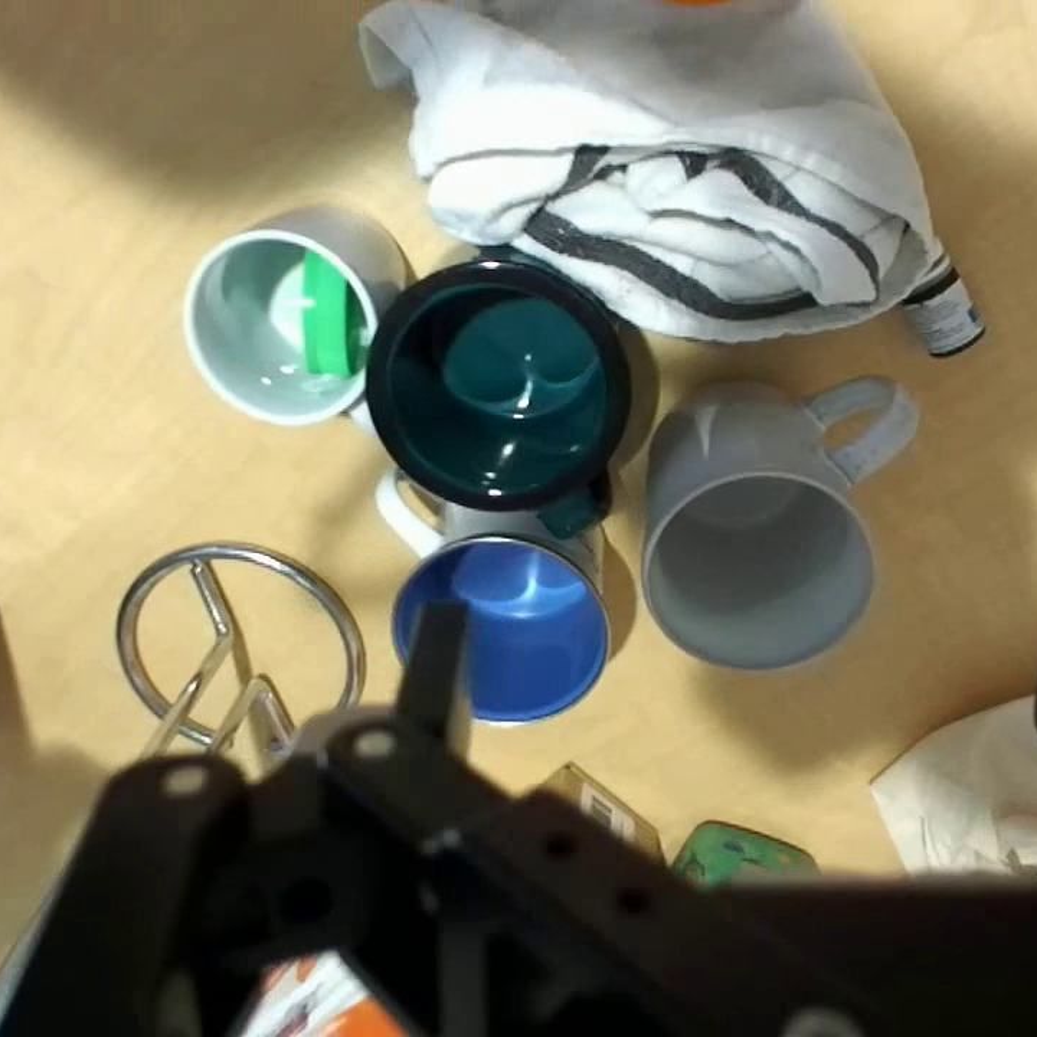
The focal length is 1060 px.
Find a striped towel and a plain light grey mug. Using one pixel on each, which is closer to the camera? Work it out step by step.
Striped towel: pixel (661, 173), depth ≈ 37.4 cm
Plain light grey mug: pixel (758, 555), depth ≈ 48.8 cm
Comparison: 37.4 < 48.8
Closer to the camera: striped towel
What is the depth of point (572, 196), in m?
0.398
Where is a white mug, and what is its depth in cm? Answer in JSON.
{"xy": [252, 326], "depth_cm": 45.8}
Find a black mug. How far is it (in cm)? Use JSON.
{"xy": [497, 382], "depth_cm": 47.9}
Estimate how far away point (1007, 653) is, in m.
0.561
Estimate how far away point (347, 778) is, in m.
0.110
